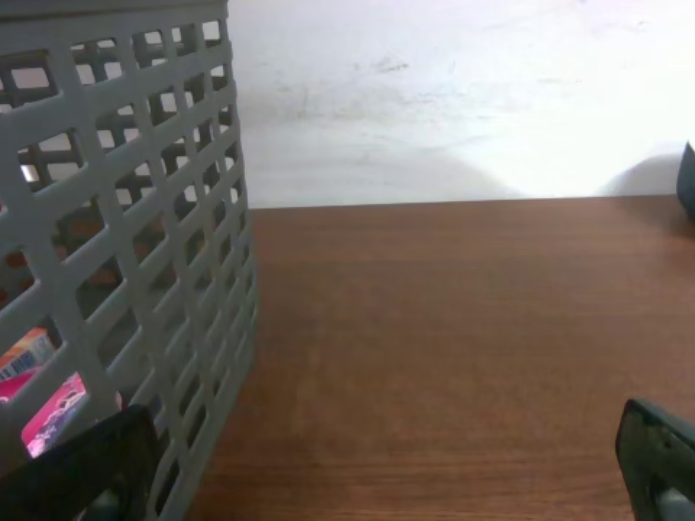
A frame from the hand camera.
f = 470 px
- tool tip to the grey basket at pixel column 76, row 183: 12 cm.
